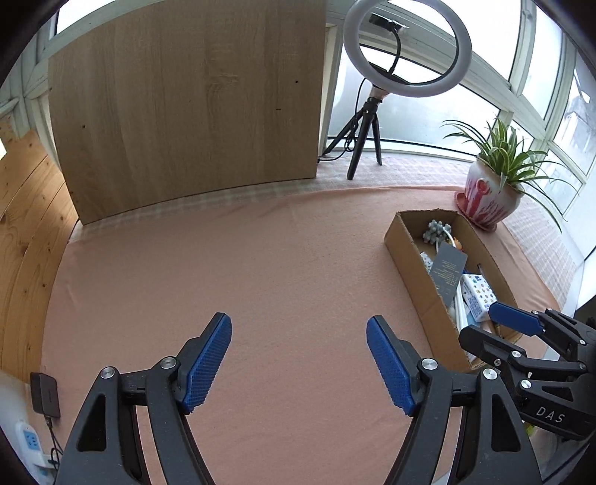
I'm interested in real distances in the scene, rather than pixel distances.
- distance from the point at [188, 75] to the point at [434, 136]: 31.3 inches.
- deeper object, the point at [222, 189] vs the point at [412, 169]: The point at [412, 169].
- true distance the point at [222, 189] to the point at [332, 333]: 13.4 inches.
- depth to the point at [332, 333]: 10.7 inches.
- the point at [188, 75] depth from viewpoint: 10.3 inches.
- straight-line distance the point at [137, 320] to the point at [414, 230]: 18.0 inches.
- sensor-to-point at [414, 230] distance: 14.3 inches.
